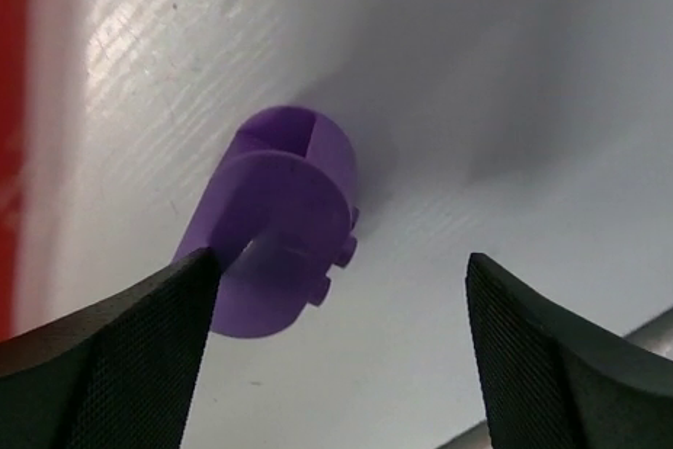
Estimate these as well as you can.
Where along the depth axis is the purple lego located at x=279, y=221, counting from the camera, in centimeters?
About 14.2 centimetres
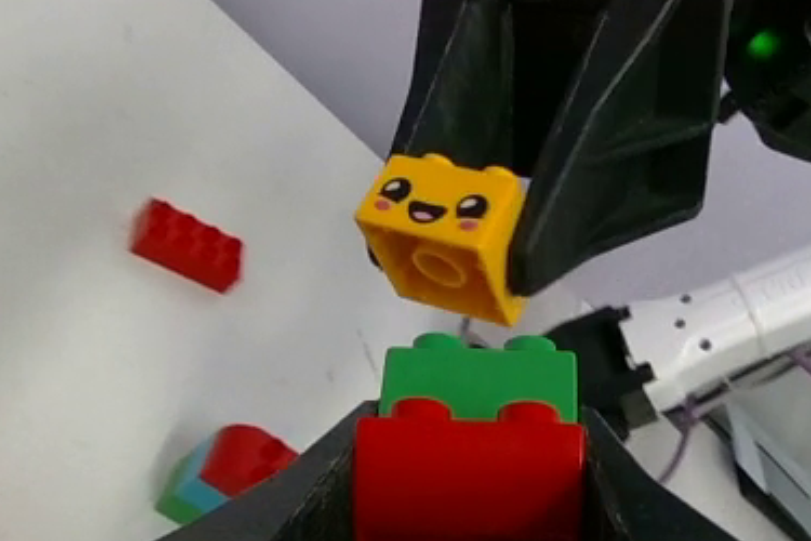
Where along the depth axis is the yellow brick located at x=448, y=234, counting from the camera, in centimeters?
About 17.3 centimetres
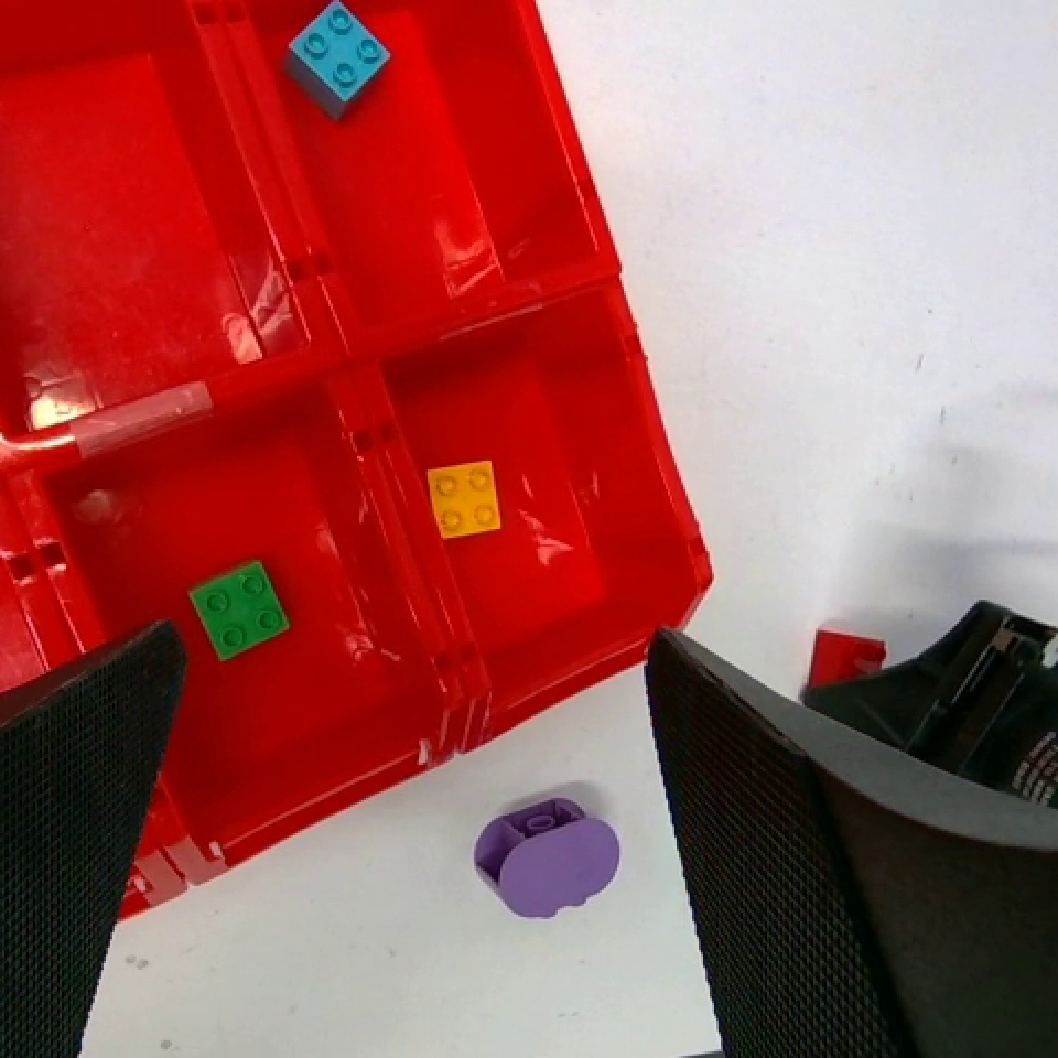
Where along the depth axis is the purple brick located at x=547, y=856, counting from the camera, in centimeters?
About 39.6 centimetres
